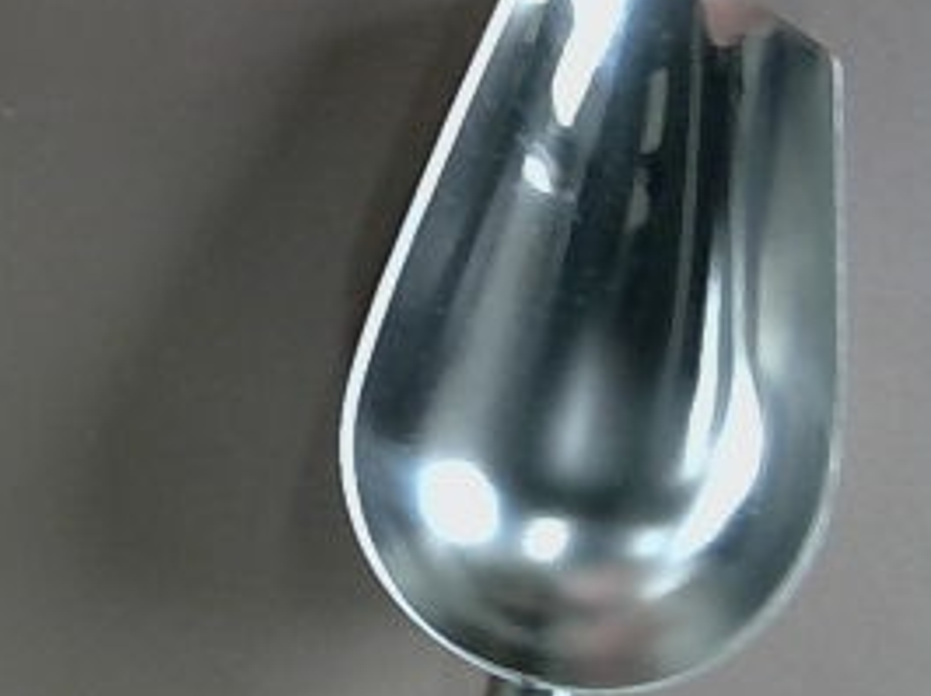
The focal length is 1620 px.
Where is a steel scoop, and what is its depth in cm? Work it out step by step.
Position in the image: (600, 361)
Opposite edges: (348, 495), (750, 629)
Span in the image = sqrt((750 - 348)^2 + (629 - 495)^2) = 424 px
True span: about 8.7 cm
Depth = focal length * true span / span in the image = 1620 * 8.7 / 424 = 33.2 cm
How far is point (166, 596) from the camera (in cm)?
34.7
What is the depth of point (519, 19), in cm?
33.6
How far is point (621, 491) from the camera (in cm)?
34.0
